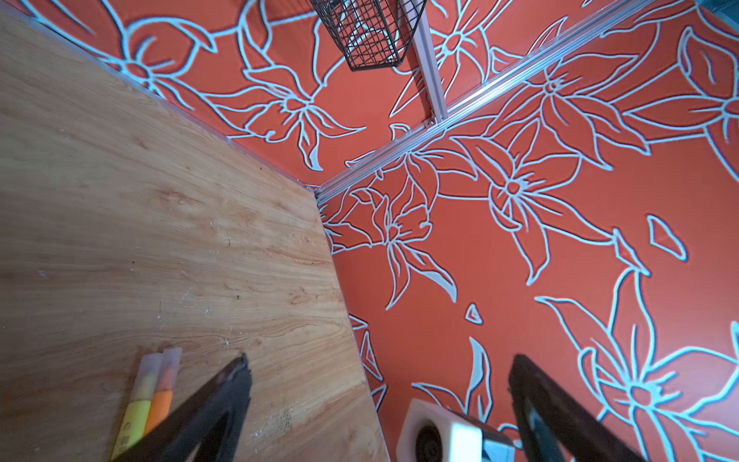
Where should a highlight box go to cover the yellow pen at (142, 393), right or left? Left
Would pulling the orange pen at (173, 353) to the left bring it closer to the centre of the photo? No
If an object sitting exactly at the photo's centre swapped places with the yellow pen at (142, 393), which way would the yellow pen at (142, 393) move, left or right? Right
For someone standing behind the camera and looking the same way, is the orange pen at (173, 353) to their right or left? Left
